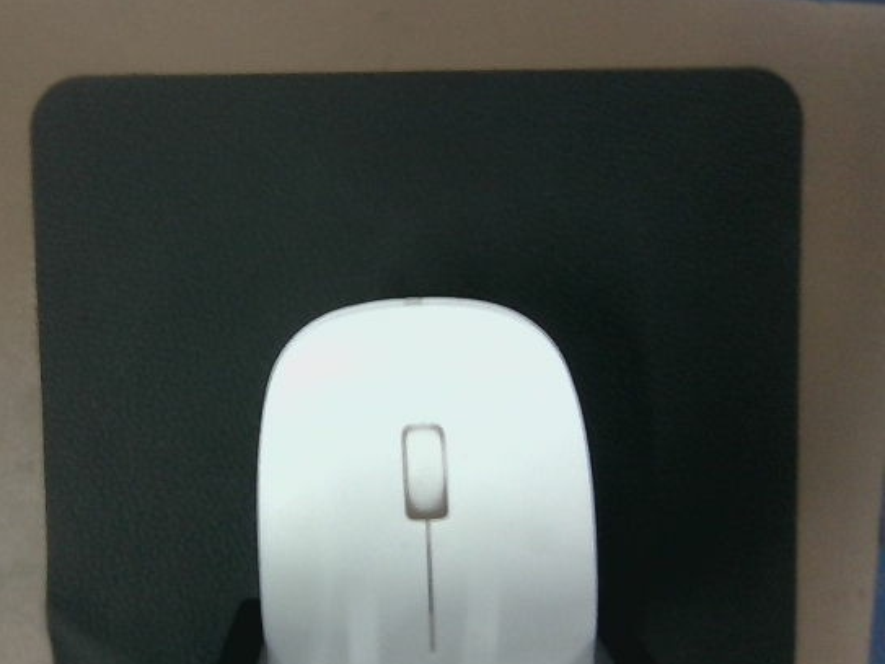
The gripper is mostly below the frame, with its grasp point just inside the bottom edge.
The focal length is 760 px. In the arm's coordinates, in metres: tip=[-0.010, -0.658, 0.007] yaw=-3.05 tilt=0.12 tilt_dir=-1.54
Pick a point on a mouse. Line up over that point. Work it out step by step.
Mouse: at (426, 513)
Going straight down, the gripper lands at: (423, 637)
Error right in the image ≈ 0.000 m
Error up in the image ≈ 0.031 m
Image right, in the arm's axes = (cos(yaw), sin(yaw)) = (cos(-3.05), sin(-3.05)) = (-0.996, -0.091)
Image up, in the arm's axes = (-sin(yaw), cos(yaw)) = (0.091, -0.996)
Move = error right × image right + error up × image up = 0.000 × (-0.996, -0.091) + 0.031 × (0.091, -0.996) = (0.003, -0.031) m
New position = tip + move = (-0.010, -0.658) + (0.003, -0.031) = (-0.007, -0.689) m
Length of the move = √(0.003² + (-0.031)²) = 0.031 m
Already lined up (within 0.02 m)? 0.031 ≥ 0.02, so no
